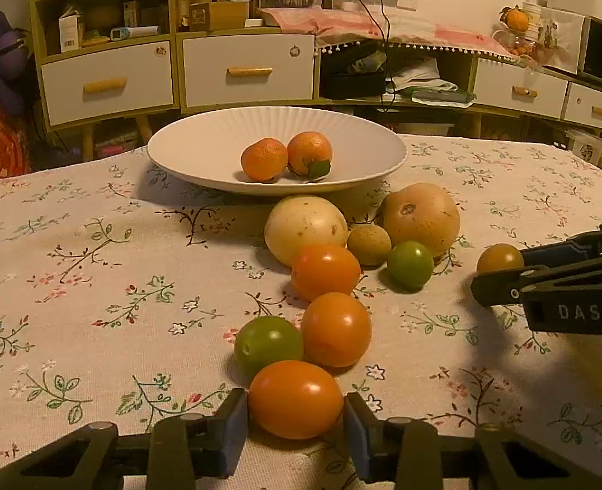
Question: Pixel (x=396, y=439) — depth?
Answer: 98mm

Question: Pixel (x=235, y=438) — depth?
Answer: 113mm

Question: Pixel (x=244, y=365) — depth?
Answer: 168mm

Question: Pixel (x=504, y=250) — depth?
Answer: 224mm

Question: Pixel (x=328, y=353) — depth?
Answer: 176mm

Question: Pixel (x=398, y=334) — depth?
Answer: 208mm

